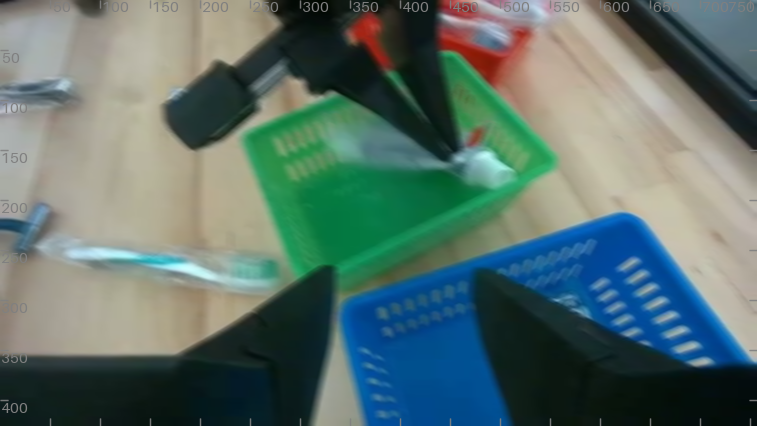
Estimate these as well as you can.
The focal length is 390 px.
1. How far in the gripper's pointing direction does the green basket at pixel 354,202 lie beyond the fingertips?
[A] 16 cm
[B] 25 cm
A
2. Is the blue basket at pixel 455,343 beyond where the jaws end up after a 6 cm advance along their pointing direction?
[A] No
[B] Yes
B
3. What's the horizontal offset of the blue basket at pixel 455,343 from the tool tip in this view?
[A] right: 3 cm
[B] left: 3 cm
A
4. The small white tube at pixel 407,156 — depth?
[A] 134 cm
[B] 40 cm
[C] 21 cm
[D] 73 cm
C
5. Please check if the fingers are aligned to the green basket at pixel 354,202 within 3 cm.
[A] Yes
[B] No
B
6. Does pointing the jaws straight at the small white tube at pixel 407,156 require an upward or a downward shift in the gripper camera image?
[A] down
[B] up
B
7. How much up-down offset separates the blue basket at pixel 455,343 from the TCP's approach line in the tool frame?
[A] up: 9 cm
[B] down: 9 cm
B
